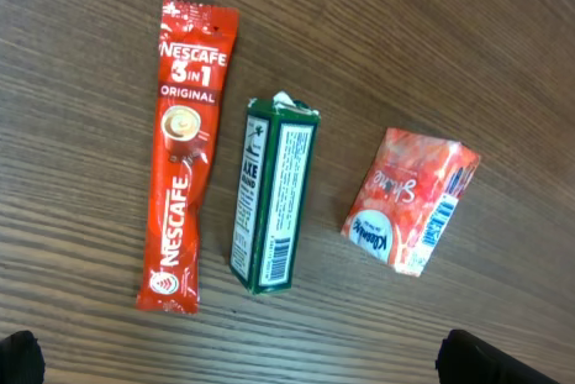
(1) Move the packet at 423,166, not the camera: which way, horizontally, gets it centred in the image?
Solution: left
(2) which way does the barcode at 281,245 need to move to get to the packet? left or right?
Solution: right
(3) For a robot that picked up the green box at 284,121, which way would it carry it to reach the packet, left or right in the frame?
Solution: right
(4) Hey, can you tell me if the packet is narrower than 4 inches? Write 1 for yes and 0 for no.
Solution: 1
